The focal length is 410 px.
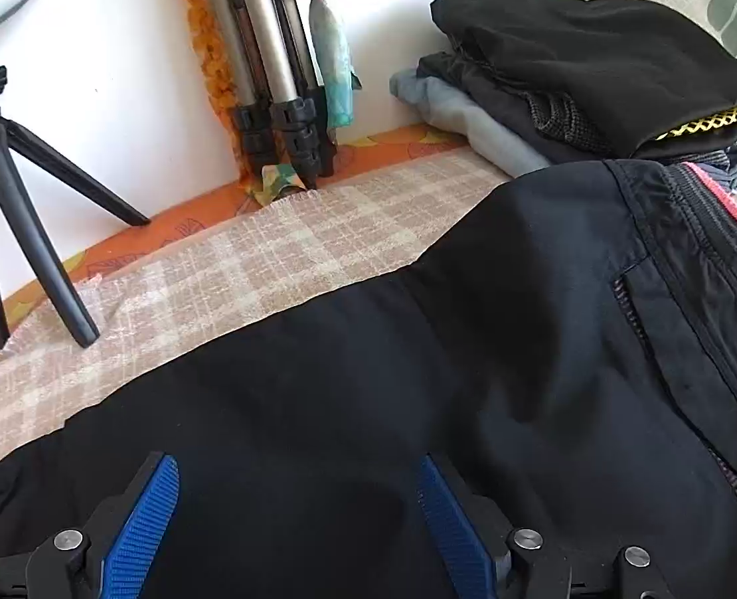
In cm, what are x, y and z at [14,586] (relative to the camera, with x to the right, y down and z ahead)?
(-6.5, 5.4, 4.0)

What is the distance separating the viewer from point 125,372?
0.588 ft

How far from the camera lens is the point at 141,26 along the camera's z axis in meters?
0.224

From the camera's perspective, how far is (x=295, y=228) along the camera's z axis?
25.6 centimetres

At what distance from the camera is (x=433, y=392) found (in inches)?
5.91

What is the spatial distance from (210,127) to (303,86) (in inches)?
3.80

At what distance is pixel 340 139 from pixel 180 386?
0.967 ft

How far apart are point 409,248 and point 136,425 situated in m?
0.166

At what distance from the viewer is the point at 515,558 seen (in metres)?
0.066

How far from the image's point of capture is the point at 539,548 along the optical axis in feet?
0.216

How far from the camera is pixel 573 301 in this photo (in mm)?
148

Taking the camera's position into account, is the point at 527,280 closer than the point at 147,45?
Yes

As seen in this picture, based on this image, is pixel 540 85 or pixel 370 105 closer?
pixel 540 85

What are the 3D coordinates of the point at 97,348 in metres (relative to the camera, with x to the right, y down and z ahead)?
(-0.152, 0.025, 0.193)

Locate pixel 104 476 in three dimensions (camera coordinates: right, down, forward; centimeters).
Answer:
(-10.2, 6.8, 12.4)

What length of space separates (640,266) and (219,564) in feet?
0.665

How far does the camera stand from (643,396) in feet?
0.458

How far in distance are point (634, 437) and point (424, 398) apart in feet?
0.290

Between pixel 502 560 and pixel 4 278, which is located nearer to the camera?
pixel 502 560

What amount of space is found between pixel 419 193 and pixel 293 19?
0.154m

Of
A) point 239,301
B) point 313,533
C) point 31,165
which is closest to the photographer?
point 313,533

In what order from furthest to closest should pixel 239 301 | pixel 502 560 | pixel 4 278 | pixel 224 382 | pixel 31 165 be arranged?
pixel 4 278
pixel 31 165
pixel 239 301
pixel 224 382
pixel 502 560

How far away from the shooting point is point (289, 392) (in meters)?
0.144
